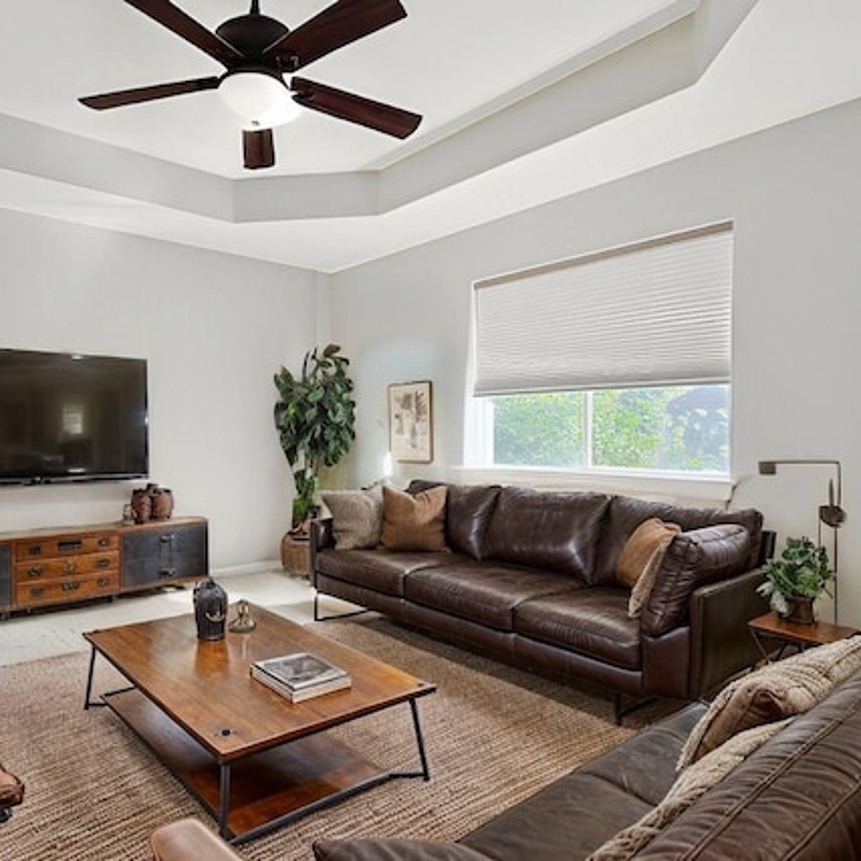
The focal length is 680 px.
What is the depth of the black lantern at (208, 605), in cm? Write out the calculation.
Endpoints: (210, 577), (210, 641)
Physical size ≈ 27.2 cm
Size in the image = 641 − 577 = 64 px
Distance = focal length × physical size ÷ size in the image = 680 × 27.2 ÷ 64 = 289.0 cm
